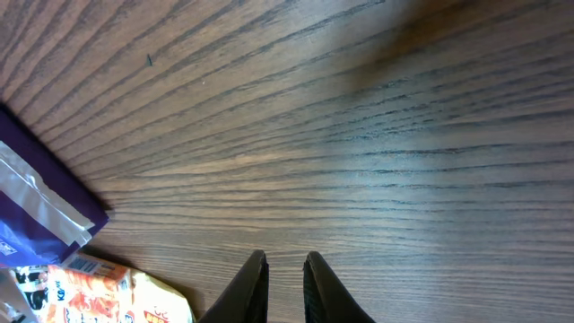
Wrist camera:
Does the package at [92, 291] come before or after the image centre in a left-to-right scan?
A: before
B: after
A

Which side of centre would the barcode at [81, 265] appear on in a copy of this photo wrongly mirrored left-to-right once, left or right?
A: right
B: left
A

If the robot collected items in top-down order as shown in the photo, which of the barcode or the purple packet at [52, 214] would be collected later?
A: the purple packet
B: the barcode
B

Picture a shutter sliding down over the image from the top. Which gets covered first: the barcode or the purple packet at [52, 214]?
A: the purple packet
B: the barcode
A

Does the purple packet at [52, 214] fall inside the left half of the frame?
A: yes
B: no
A

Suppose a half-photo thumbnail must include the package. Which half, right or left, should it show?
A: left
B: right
A

